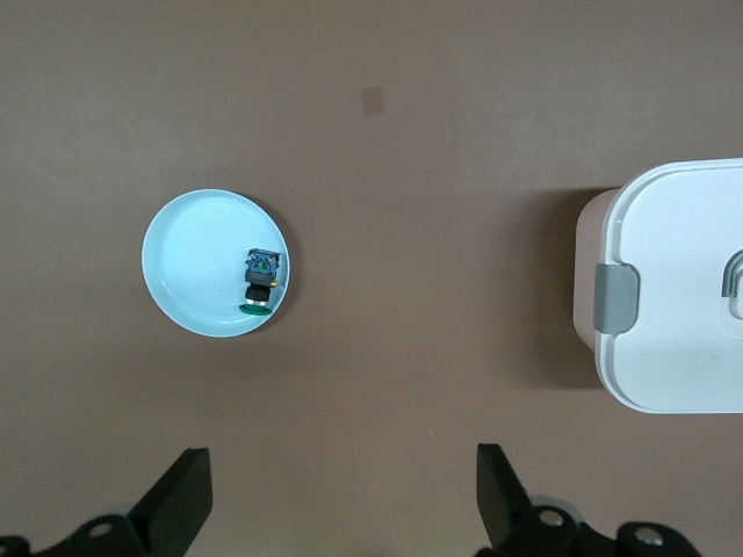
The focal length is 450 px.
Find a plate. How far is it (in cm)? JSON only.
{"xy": [187, 257], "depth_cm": 56.5}
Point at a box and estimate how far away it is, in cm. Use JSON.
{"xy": [685, 291], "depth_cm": 40.4}
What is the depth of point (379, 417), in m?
0.60
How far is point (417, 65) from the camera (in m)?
0.52
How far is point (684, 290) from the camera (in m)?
0.40
